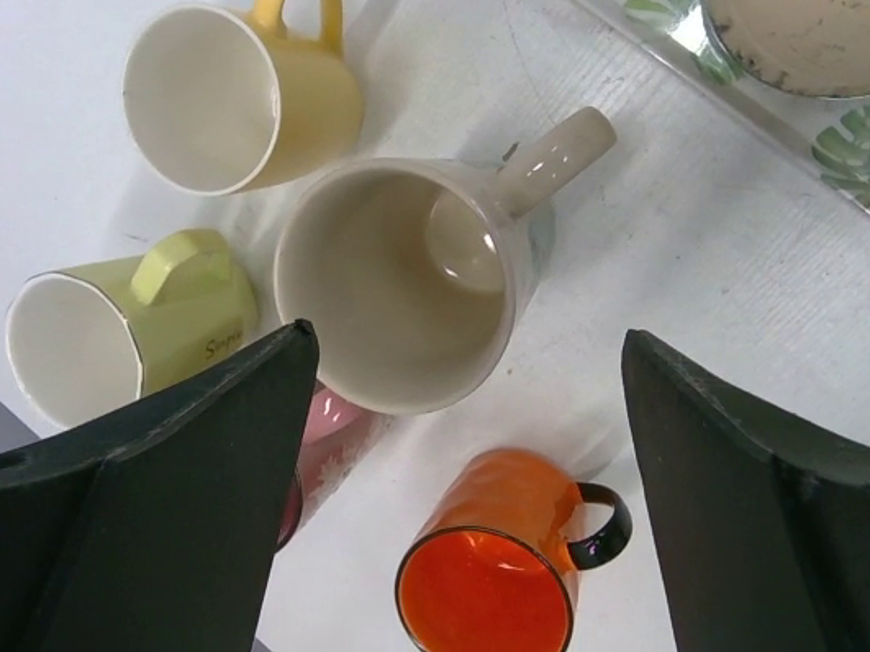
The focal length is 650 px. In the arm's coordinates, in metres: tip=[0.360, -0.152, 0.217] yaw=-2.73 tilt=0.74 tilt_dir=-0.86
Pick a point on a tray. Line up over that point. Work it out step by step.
Tray: pixel (738, 89)
Going straight down, the gripper lands at: (584, 233)
Offset right in the picture ≈ 0.071 m
Offset up in the picture ≈ 0.073 m
Picture right, in the arm's axes = (cos(yaw), sin(yaw)) = (cos(-2.73), sin(-2.73)) = (-0.916, -0.400)
Picture up, in the arm's axes = (-sin(yaw), cos(yaw)) = (0.400, -0.916)
Move = offset right × picture right + offset up × picture up = 0.071 × (-0.916, -0.400) + 0.073 × (0.400, -0.916) = (-0.036, -0.095) m
Target = tip + move = (0.360, -0.152) + (-0.036, -0.095) = (0.324, -0.247) m
Length of the move = √((-0.036)² + (-0.095)²) = 0.102 m
Lined up before moving (within 0.02 m)? 0.102 ≥ 0.02, so no
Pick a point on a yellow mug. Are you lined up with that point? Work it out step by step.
Yellow mug: pixel (236, 89)
Going straight down, the gripper lands at: (584, 233)
Offset right in the picture ≈ -0.177 m
Offset up in the picture ≈ 0.074 m
Picture right, in the arm's axes = (cos(yaw), sin(yaw)) = (cos(-2.73), sin(-2.73)) = (-0.916, -0.400)
Picture up, in the arm's axes = (-sin(yaw), cos(yaw)) = (0.400, -0.916)
Move = offset right × picture right + offset up × picture up = -0.177 × (-0.916, -0.400) + 0.074 × (0.400, -0.916) = (0.192, 0.003) m
Target = tip + move = (0.360, -0.152) + (0.192, 0.003) = (0.552, -0.149) m
Length of the move = √(0.192² + 0.003²) = 0.192 m
Lined up (within 0.02 m)? 0.192 ≥ 0.02, so no
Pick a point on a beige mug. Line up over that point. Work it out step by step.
Beige mug: pixel (394, 282)
Going straight down, the gripper lands at: (584, 233)
Offset right in the picture ≈ -0.077 m
Offset up in the picture ≈ -0.017 m
Picture right, in the arm's axes = (cos(yaw), sin(yaw)) = (cos(-2.73), sin(-2.73)) = (-0.916, -0.400)
Picture up, in the arm's axes = (-sin(yaw), cos(yaw)) = (0.400, -0.916)
Move = offset right × picture right + offset up × picture up = -0.077 × (-0.916, -0.400) + (-0.017) × (0.400, -0.916) = (0.064, 0.046) m
Target = tip + move = (0.360, -0.152) + (0.064, 0.046) = (0.424, -0.106) m
Length of the move = √(0.064² + 0.046²) = 0.079 m
Lined up before moving (within 0.02 m)? 0.079 ≥ 0.02, so no
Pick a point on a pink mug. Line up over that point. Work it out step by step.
Pink mug: pixel (328, 444)
Going straight down, the gripper lands at: (584, 233)
Offset right in the picture ≈ -0.104 m
Offset up in the picture ≈ -0.092 m
Picture right, in the arm's axes = (cos(yaw), sin(yaw)) = (cos(-2.73), sin(-2.73)) = (-0.916, -0.400)
Picture up, in the arm's axes = (-sin(yaw), cos(yaw)) = (0.400, -0.916)
Move = offset right × picture right + offset up × picture up = -0.104 × (-0.916, -0.400) + (-0.092) × (0.400, -0.916) = (0.058, 0.126) m
Target = tip + move = (0.360, -0.152) + (0.058, 0.126) = (0.418, -0.026) m
Length of the move = √(0.058² + 0.126²) = 0.139 m
Lined up before moving (within 0.02 m)? 0.139 ≥ 0.02, so no
